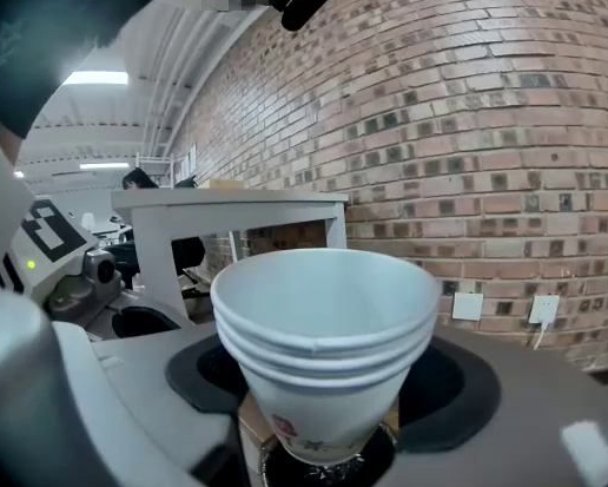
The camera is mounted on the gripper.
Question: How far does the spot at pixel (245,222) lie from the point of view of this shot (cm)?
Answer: It's about 31.0 centimeters away.

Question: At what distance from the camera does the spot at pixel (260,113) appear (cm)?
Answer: I'd estimate 83.1 centimeters.

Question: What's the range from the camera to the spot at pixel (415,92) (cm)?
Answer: Somewhere near 35.7 centimeters.

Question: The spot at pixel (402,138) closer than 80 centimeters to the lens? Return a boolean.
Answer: True

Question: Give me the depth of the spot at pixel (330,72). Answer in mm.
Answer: Roughly 520 millimeters from the viewpoint.

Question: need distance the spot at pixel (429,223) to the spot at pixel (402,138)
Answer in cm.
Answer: approx 26.4 centimeters

